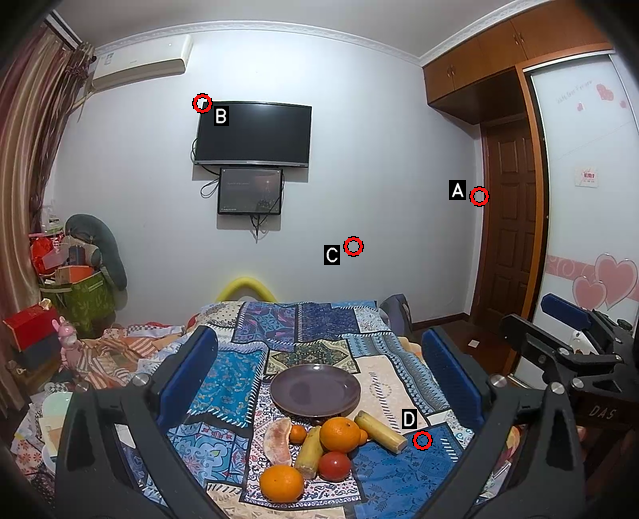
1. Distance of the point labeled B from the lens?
1.28 m
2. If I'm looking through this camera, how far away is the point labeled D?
0.33 m
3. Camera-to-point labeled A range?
2.00 m
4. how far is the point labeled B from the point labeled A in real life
2.50 m
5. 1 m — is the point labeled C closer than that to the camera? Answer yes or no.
no
